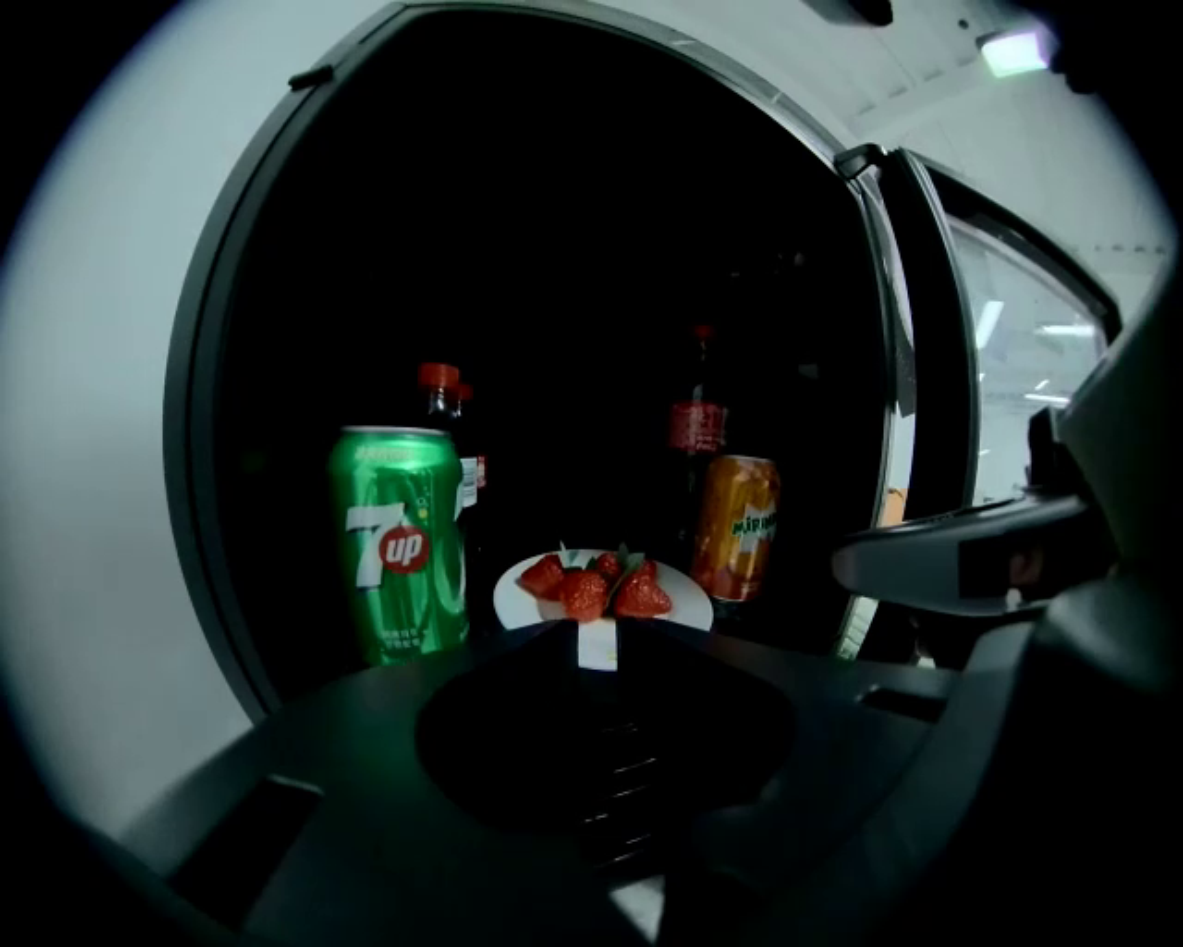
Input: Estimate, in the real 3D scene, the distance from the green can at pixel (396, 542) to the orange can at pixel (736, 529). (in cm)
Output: Around 20.2 cm
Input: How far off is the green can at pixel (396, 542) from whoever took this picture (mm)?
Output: Around 93 mm
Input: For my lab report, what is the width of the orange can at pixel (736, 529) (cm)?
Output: Around 5.4 cm
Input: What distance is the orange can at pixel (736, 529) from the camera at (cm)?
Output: Around 18.6 cm
